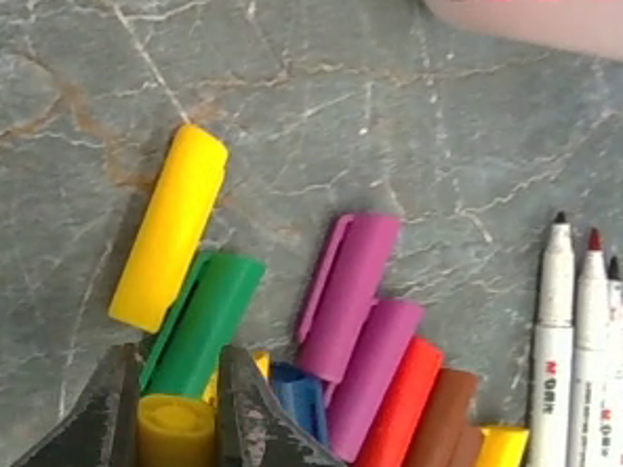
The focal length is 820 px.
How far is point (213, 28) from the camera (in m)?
0.177
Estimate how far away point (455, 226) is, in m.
0.218
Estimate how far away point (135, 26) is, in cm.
16.8
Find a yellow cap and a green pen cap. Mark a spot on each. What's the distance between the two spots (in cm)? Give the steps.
Yellow cap: pixel (188, 186), depth: about 16.6 cm
Green pen cap: pixel (219, 285), depth: about 17.1 cm
Offset across the image: about 2.1 cm
Depth offset = 17.1 - 16.6 = 0.5 cm
Distance = sqrt(offset across the image^2 + depth offset^2) = sqrt(2.1^2 + 0.5^2) = 2.2 cm
